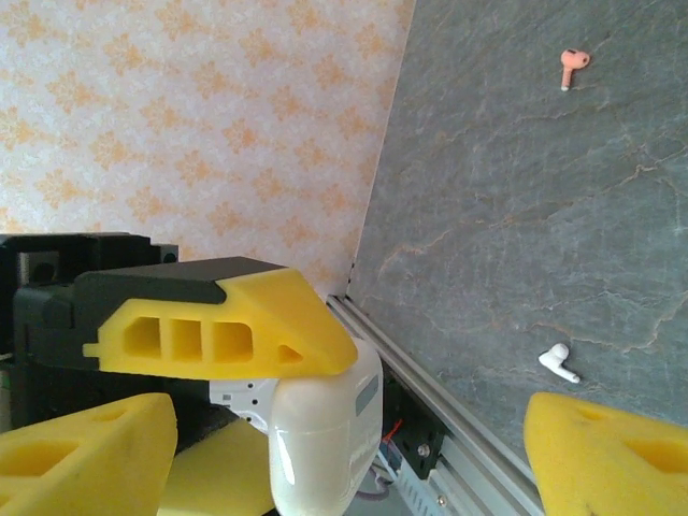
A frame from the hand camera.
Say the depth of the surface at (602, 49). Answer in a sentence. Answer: The surface at (602, 49) lies at roughly 33.6 cm from the camera.
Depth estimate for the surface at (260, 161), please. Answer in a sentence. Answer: From the lens, the surface at (260, 161) is about 72.3 cm away.
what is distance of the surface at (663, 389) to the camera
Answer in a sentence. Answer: The distance between the lens and the surface at (663, 389) is 26.0 cm.
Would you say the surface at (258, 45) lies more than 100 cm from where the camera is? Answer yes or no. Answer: no
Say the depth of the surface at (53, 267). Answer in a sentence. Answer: Measured from the camera, the surface at (53, 267) is 12.9 cm away.
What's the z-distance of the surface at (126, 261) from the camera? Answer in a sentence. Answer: From the viewpoint of this photo, the surface at (126, 261) is 15.3 cm away.
